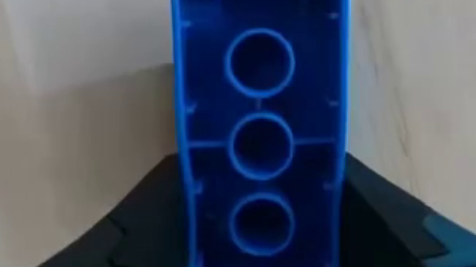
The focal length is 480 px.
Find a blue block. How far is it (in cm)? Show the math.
Position in the image: (259, 24)
Endpoints: (179, 144), (344, 137)
Apparent size = √((344 - 179)² + (144 - 137)²) = 165 px
Physical size ≈ 2.9 cm
Depth = focal length · physical size / apparent size = 480 · 2.9 / 165 = 8.4 cm
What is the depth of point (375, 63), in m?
0.101
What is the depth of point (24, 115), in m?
0.117
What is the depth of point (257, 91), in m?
0.083
